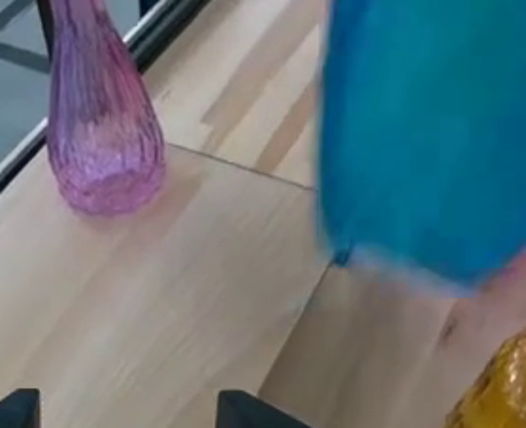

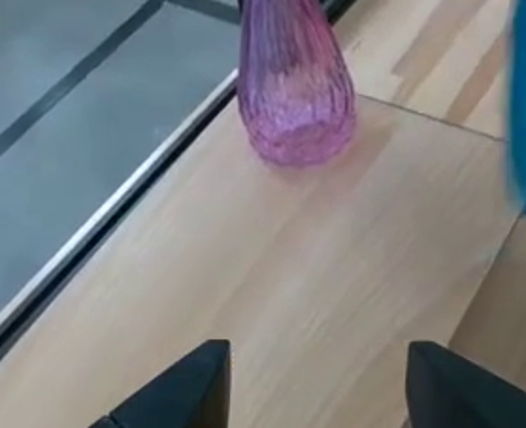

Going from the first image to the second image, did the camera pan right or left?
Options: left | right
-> left
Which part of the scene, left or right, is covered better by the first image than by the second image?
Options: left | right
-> right
